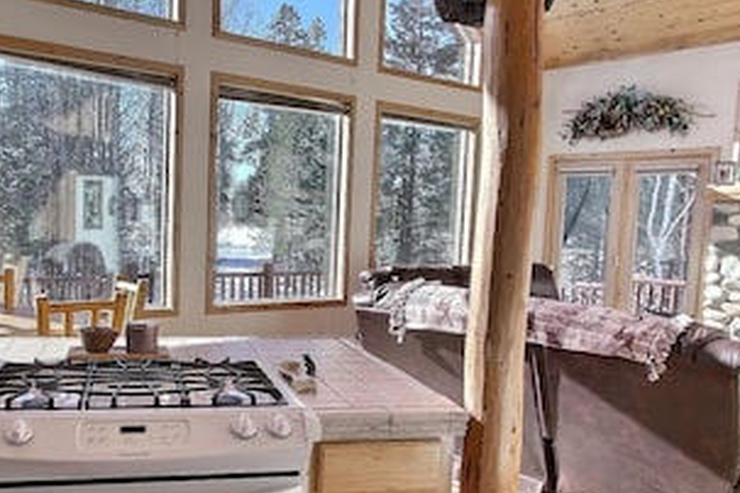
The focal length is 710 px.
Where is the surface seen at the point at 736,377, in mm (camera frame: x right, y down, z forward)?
(1298, 480, 2692)

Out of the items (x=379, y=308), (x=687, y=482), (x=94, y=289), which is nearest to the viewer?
(x=687, y=482)

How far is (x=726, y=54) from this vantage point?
6.49m

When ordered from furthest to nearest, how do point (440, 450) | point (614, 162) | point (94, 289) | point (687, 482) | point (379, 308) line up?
1. point (614, 162)
2. point (94, 289)
3. point (379, 308)
4. point (687, 482)
5. point (440, 450)

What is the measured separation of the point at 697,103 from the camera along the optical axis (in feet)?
21.7

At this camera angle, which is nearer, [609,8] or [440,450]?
[440,450]

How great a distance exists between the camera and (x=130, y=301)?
3431 mm

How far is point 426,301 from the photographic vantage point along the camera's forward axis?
143 inches

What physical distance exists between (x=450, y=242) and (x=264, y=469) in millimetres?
5793

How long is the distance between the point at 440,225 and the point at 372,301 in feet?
9.85

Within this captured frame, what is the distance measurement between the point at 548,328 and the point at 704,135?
4206mm

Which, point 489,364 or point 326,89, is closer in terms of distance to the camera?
point 489,364

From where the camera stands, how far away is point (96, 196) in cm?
470

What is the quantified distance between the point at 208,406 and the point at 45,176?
11.7 ft

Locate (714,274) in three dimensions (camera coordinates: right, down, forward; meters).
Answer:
(2.88, 0.26, 6.40)

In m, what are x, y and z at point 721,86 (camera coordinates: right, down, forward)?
(2.94, -1.34, 6.50)

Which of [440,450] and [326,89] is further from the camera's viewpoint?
[326,89]

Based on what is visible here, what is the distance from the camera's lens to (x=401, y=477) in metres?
1.70

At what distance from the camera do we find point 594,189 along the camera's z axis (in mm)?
7315

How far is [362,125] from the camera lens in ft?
20.4

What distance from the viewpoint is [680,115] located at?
667 centimetres

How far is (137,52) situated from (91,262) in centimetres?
149

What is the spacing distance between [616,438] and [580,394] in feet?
0.74
